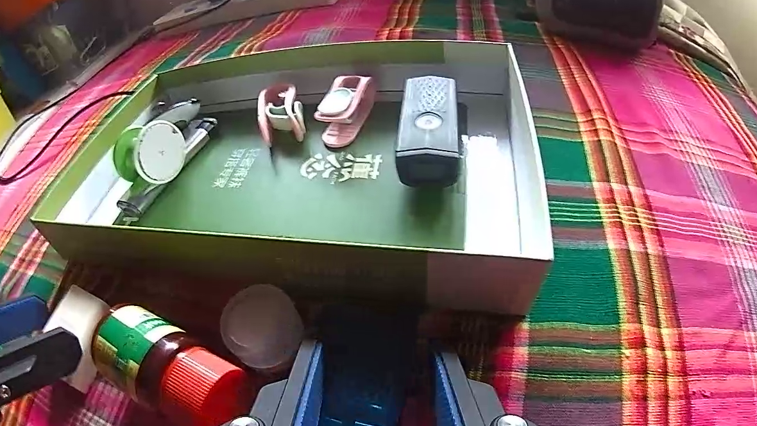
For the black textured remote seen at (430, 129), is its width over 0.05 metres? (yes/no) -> no
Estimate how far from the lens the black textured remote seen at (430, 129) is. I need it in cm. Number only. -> 16.5
